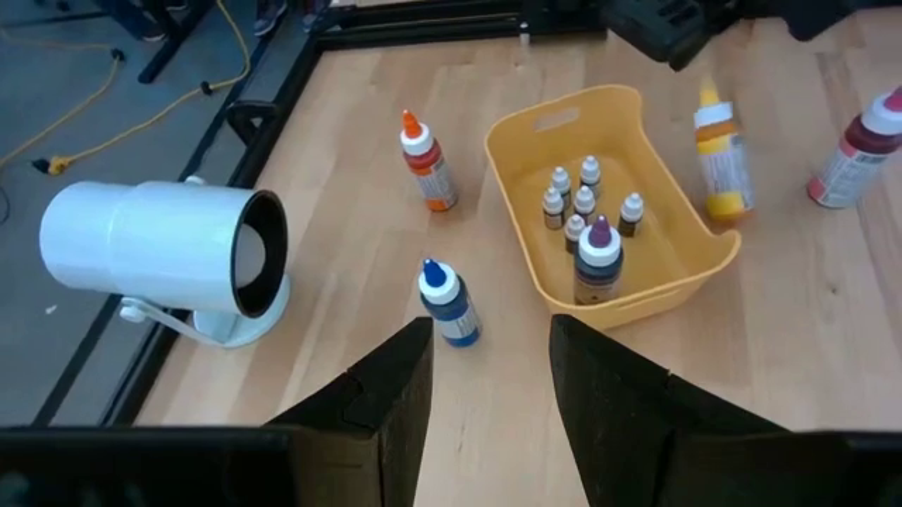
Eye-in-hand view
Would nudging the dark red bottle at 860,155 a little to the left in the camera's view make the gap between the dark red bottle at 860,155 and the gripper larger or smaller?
smaller
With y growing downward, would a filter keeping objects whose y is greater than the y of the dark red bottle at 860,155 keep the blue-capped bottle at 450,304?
yes
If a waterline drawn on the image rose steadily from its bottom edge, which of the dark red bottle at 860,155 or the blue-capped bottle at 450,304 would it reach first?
the blue-capped bottle
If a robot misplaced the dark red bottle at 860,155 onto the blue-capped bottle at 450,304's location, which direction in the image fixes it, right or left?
right
